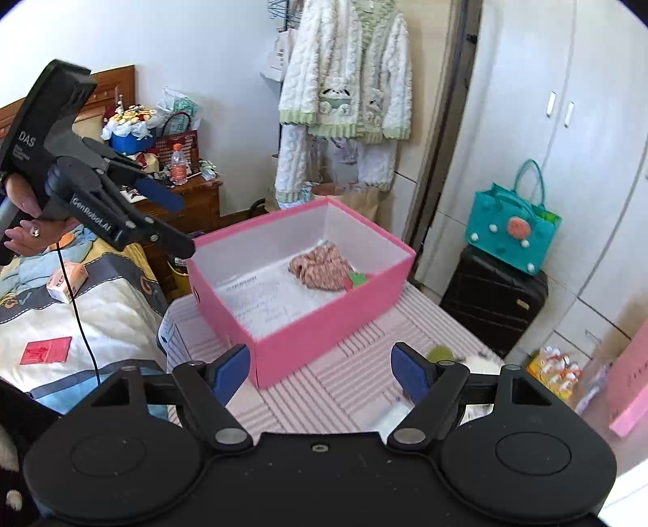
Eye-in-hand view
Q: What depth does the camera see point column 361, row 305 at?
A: about 0.417 meters
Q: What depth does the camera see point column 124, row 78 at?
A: about 0.893 meters
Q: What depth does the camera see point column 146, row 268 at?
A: about 1.010 meters
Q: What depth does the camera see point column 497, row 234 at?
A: about 0.875 meters
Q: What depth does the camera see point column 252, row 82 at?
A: about 1.319 meters
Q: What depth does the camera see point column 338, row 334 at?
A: about 0.420 meters
